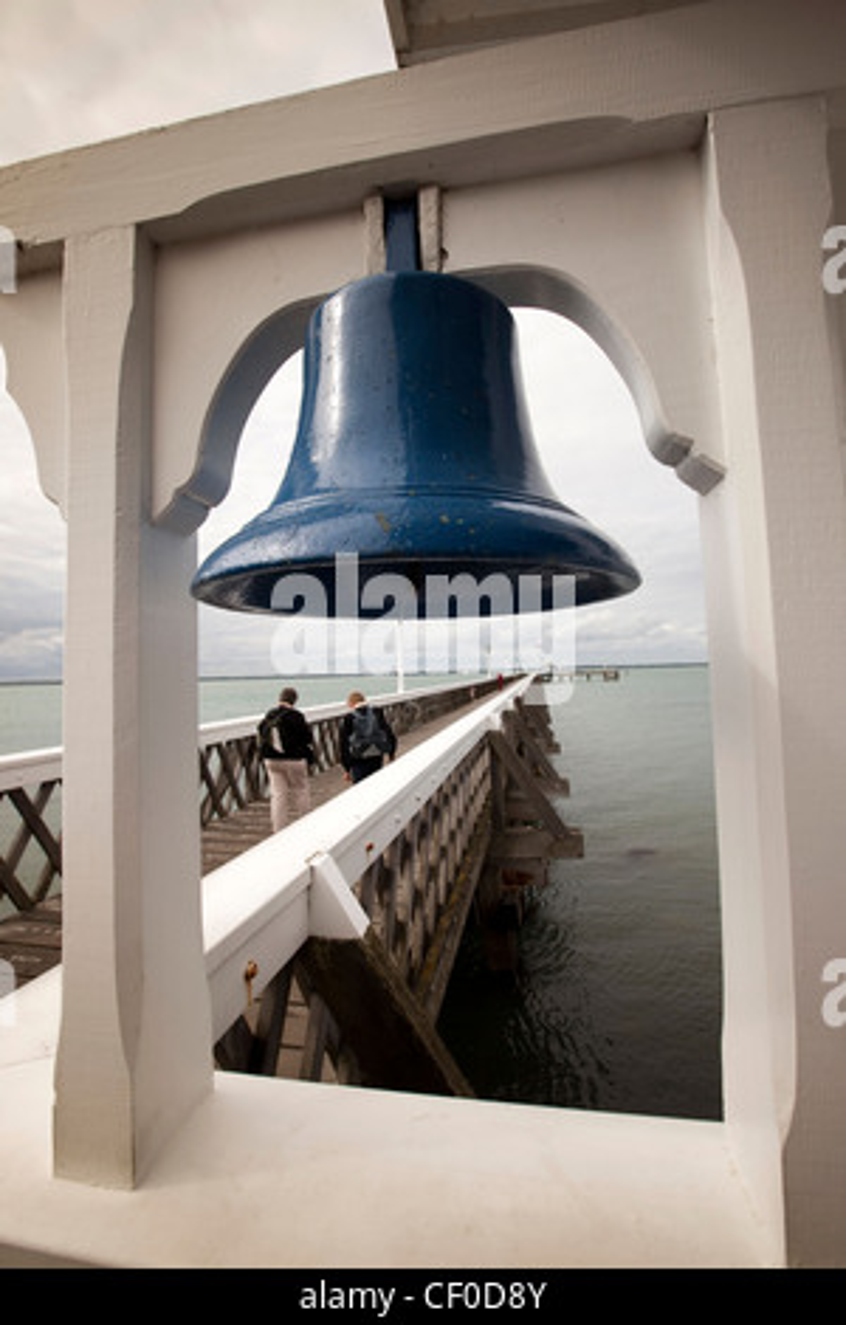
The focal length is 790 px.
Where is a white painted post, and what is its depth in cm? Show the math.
Position in the image: (122, 751)
Opposite edges: (114, 235), (131, 1182)
Size in the image = √((131 - 114)² + (1182 - 235)²) = 947 px
Actual size ≈ 97.7 cm
Depth = focal length · actual size / size in the image = 790 · 97.7 / 947 = 81.5 cm
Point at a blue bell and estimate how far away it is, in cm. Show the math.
Position in the image: (413, 458)
Opposite edges: (193, 587), (520, 401)
Size in the image = √((520 - 193)² + (587 - 401)²) = 376 px
Actual size ≈ 32.2 cm
Depth = focal length · actual size / size in the image = 790 · 32.2 / 376 = 67.7 cm
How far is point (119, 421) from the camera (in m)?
0.809
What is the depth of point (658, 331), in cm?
73.9
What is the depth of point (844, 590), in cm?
66.7
